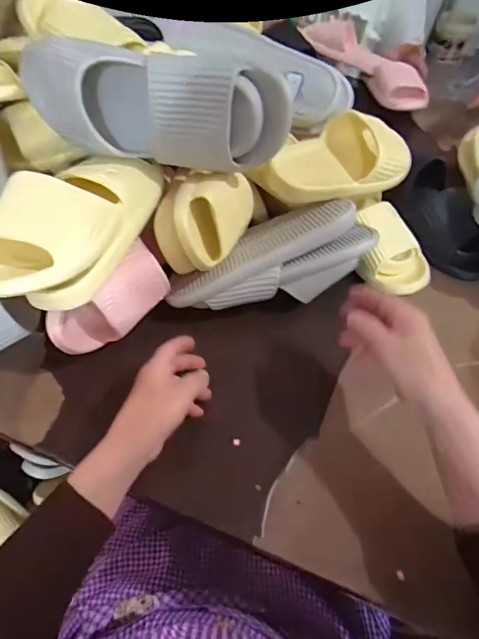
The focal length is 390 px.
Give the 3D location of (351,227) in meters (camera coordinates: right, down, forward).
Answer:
(0.144, -0.118, 0.508)

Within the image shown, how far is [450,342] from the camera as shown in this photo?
0.52 m

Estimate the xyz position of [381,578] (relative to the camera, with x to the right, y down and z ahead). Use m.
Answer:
(0.132, 0.240, 0.366)

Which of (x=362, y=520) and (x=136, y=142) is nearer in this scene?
(x=362, y=520)

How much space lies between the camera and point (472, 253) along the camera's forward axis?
1.895 ft

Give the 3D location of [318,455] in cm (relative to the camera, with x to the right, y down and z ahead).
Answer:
(8.4, 14.4, 41.7)

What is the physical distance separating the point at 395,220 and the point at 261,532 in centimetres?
45.2

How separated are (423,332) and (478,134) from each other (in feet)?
1.50

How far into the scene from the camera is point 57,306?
0.38 m

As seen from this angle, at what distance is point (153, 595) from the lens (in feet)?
1.61

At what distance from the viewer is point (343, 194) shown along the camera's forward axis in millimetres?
507

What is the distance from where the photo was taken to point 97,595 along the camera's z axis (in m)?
0.49

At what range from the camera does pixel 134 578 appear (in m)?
0.52

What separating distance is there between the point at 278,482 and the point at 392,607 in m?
0.14

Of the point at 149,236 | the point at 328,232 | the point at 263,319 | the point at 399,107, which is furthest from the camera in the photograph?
the point at 399,107

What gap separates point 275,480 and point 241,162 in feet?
1.11

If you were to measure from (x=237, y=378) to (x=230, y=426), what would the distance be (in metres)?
0.06

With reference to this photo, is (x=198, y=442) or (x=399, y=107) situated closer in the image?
(x=198, y=442)

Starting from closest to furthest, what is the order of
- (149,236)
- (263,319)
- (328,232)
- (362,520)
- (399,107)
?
(362,520), (149,236), (328,232), (263,319), (399,107)

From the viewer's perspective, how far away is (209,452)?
41.8cm

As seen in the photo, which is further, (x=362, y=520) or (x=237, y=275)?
(x=237, y=275)

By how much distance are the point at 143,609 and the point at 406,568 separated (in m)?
0.31

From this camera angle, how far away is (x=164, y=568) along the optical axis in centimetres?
53.0
